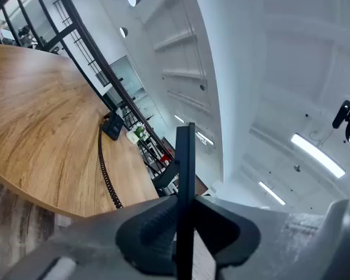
In the comparison between the handset at (113, 126) and the point at (246, 183), the closer to the camera is the handset at (113, 126).
In the comparison between the point at (261, 141) and the point at (239, 60), the closer to the camera is the point at (239, 60).
In the comparison between the point at (202, 92) and the point at (140, 190), the closer to the camera is the point at (140, 190).
In the comparison between the point at (273, 89) and the point at (182, 91), the closer to the camera is the point at (273, 89).
The point at (246, 183) and the point at (140, 190) are 17 feet apart.
